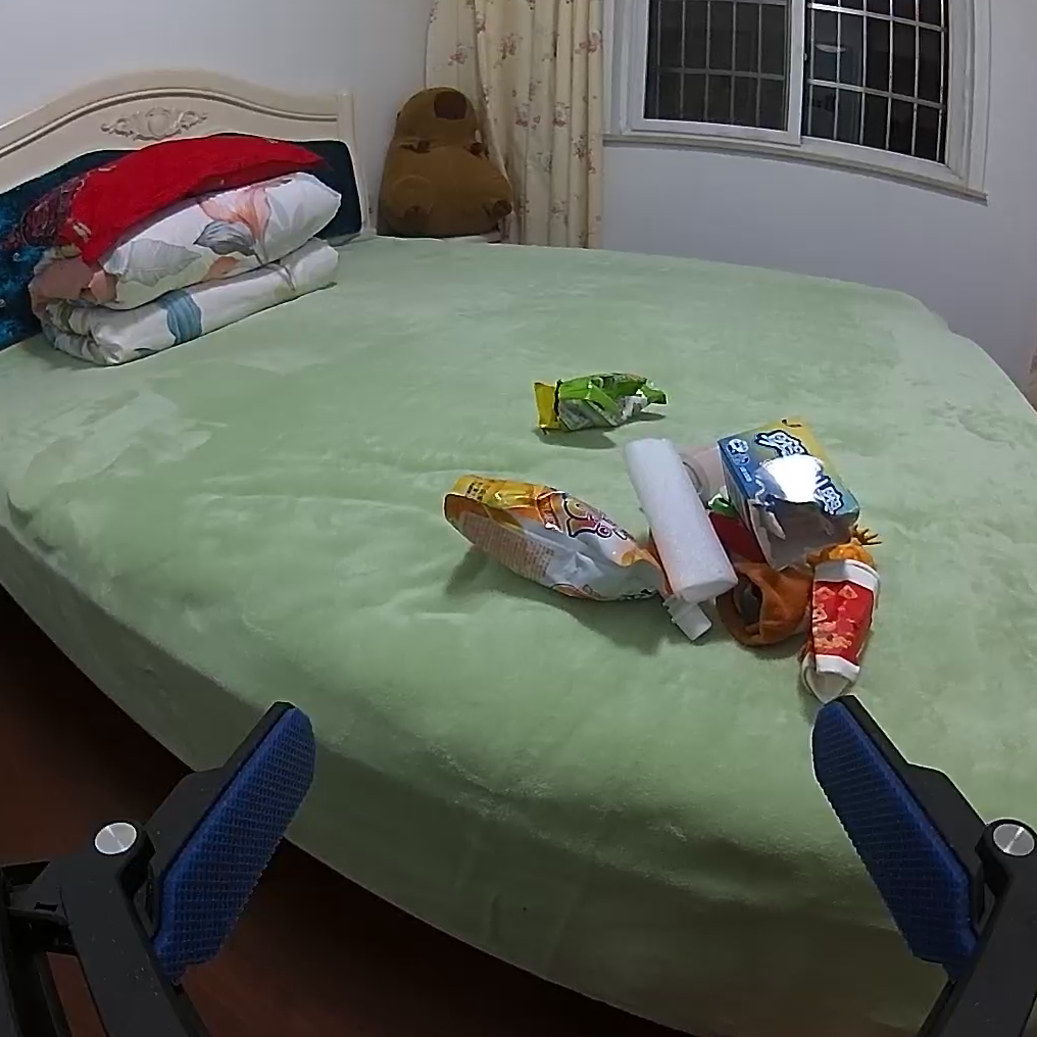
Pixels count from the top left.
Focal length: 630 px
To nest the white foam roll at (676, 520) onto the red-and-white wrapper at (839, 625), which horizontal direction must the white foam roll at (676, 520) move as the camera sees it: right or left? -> right
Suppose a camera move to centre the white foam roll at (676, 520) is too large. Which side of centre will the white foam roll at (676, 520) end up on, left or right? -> left
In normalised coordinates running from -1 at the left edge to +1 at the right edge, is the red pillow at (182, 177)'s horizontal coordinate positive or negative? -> negative
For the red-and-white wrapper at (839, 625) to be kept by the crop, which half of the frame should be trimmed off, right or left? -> left
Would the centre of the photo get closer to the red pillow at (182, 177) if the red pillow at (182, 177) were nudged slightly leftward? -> no
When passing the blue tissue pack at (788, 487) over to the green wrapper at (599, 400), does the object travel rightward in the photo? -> no
